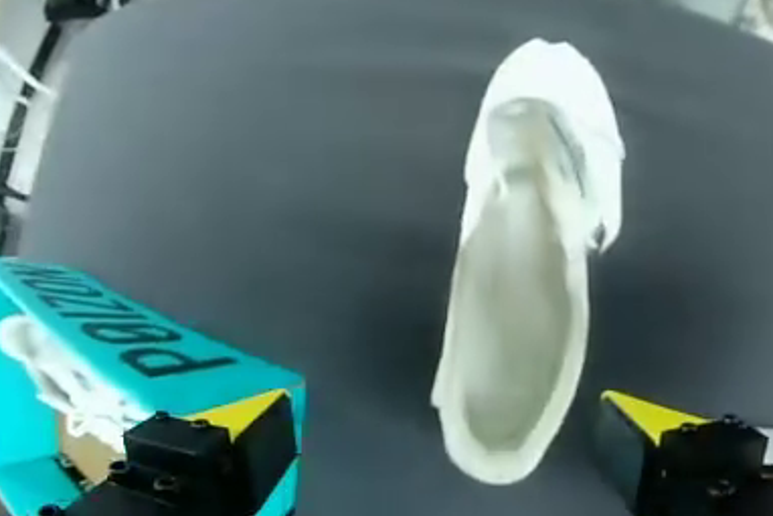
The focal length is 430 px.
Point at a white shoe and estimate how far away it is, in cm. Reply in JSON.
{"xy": [531, 249], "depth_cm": 21.1}
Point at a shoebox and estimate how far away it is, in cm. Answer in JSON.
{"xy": [104, 371], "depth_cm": 18.5}
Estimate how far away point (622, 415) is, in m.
0.099
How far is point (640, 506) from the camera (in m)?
0.080
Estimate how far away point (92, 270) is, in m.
0.380
